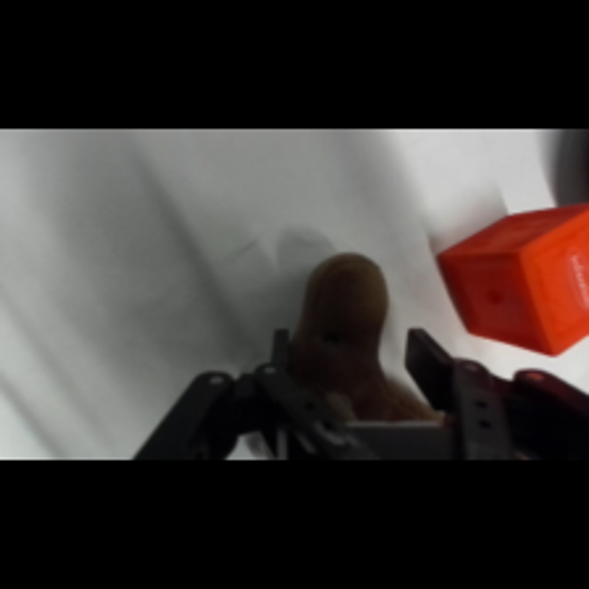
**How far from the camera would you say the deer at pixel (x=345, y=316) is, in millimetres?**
133

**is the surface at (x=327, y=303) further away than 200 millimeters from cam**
no

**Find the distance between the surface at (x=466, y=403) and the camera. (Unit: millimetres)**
88

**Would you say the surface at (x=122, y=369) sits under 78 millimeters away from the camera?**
no

